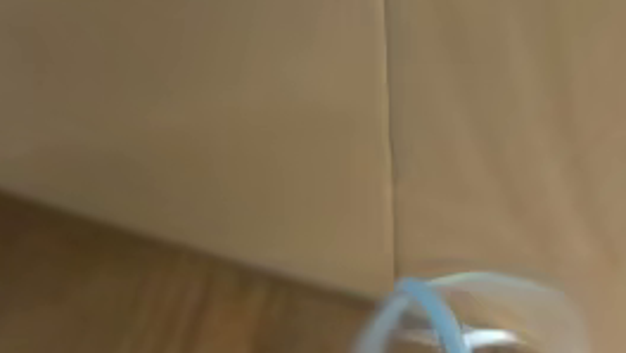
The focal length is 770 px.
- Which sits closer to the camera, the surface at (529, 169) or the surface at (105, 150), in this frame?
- the surface at (529, 169)
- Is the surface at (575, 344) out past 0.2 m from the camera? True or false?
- true
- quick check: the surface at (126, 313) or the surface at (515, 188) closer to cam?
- the surface at (515, 188)
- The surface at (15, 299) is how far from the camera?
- 0.526 m
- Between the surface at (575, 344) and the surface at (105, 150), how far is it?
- 0.281 m
